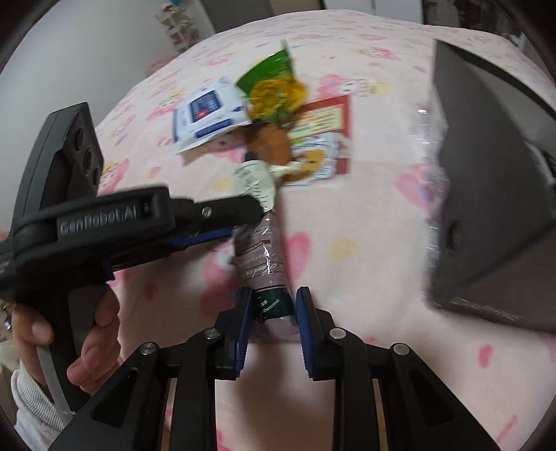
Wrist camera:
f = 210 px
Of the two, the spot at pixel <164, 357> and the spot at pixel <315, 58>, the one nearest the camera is the spot at pixel <164, 357>.
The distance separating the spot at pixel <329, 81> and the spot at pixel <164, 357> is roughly 338 millimeters.
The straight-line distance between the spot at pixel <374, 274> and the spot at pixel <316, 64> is 341 millimeters.
